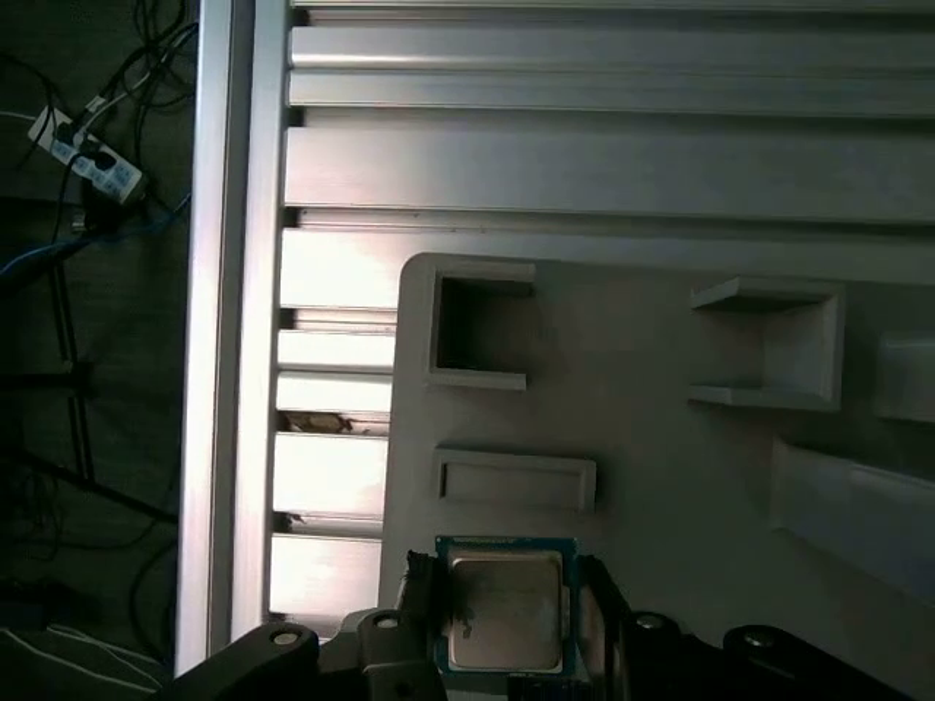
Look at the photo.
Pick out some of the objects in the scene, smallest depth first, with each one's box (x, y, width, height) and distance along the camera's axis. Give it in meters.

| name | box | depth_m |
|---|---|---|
| gray plastic tray | [380, 254, 555, 438] | 0.211 |
| white power strip | [28, 110, 117, 94] | 1.066 |

